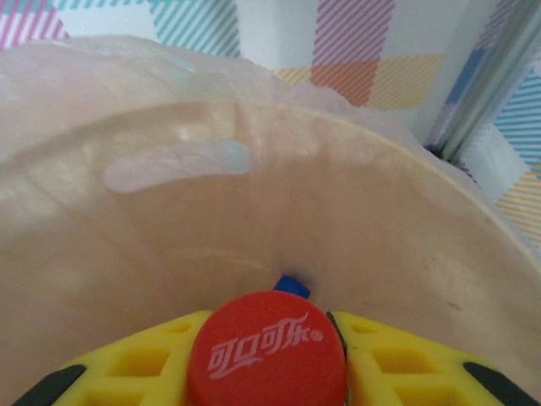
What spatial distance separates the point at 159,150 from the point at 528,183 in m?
0.48

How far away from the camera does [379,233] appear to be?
7.48 inches

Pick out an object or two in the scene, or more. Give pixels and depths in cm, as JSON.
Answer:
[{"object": "blue cap", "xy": [292, 284], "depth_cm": 27.6}, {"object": "plastic bottle", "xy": [266, 347], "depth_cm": 6.6}, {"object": "bin", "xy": [169, 236], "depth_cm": 24.0}]

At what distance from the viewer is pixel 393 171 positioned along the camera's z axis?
15.8cm

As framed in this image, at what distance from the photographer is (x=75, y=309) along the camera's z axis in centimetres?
21.2

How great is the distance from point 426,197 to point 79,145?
6.57 inches

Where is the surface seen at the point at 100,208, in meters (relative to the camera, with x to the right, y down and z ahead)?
(-0.095, 0.002, 0.189)

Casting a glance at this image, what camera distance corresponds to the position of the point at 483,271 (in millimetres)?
140

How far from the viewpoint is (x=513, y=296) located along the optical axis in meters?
0.13

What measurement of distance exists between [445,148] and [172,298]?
49.6cm

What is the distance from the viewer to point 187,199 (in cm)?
21.8

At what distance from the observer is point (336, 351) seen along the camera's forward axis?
0.215ft

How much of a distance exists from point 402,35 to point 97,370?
453mm

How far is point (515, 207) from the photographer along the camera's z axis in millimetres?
459

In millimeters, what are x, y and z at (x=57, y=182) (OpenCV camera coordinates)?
(-104, -11, 165)

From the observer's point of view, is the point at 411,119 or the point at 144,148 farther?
the point at 411,119

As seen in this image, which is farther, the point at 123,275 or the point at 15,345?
the point at 123,275

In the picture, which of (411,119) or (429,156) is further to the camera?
(411,119)
